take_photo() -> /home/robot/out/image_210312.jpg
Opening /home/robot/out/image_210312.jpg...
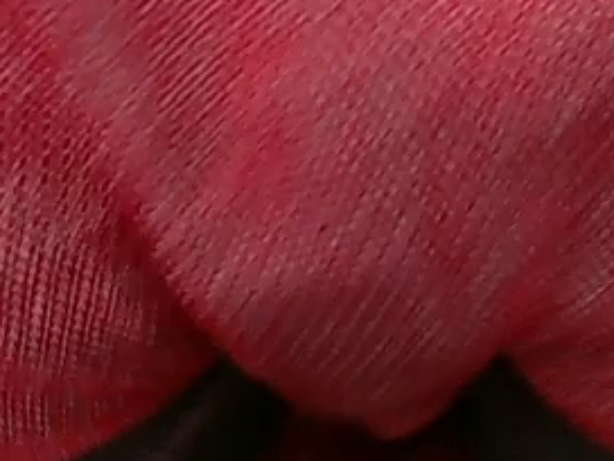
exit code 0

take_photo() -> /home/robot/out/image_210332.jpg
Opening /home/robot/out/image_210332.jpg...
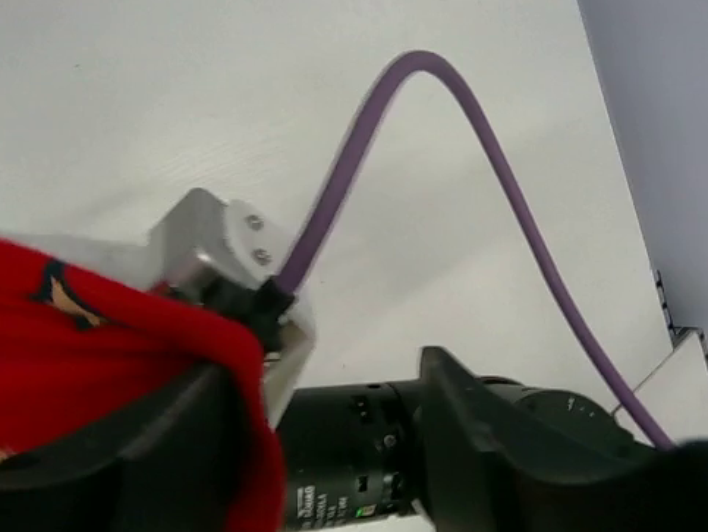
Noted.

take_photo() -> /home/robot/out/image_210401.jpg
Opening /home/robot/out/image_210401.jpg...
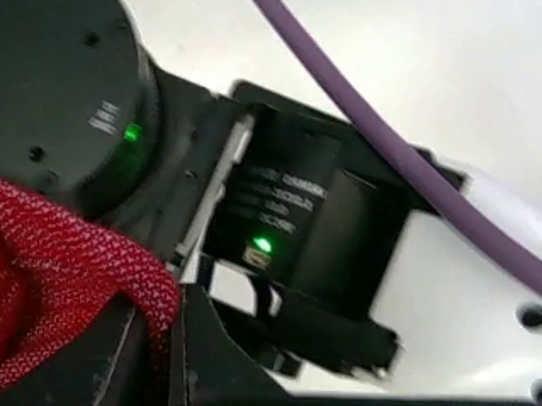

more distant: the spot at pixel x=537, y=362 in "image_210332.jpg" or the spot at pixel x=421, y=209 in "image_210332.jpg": The spot at pixel x=537, y=362 in "image_210332.jpg".
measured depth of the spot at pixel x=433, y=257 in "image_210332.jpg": 48cm.
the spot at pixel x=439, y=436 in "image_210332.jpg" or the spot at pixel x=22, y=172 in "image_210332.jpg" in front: The spot at pixel x=439, y=436 in "image_210332.jpg".
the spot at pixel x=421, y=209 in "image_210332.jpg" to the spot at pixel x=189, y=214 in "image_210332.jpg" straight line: 33cm.
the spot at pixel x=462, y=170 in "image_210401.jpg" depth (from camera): 18cm.
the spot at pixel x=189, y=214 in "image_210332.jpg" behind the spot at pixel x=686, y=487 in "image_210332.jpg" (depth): 13cm.
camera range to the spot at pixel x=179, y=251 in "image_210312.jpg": 16cm.
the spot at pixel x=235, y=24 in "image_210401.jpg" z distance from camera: 43cm.
